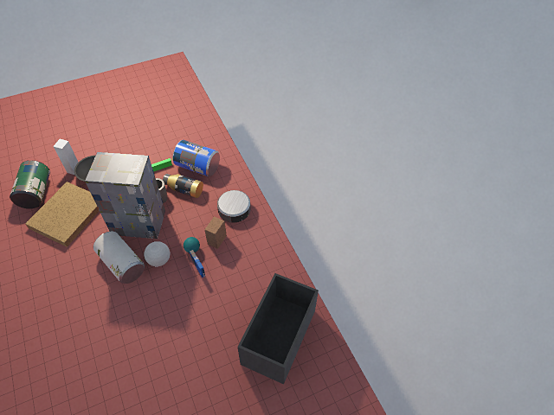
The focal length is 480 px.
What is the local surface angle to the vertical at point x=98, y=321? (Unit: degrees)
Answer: Around 90 degrees
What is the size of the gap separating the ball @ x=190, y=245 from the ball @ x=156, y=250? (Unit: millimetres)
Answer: Around 34 millimetres
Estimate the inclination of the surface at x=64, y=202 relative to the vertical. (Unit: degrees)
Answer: Around 90 degrees
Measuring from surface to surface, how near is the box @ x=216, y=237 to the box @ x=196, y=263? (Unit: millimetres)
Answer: Around 48 millimetres
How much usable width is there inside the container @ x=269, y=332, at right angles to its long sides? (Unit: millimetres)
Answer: Around 90 millimetres
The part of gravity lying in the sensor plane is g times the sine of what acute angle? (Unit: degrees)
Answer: Around 37 degrees
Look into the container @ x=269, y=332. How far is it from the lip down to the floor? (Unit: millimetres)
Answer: Around 99 millimetres
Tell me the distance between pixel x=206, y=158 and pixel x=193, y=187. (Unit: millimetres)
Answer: Around 85 millimetres
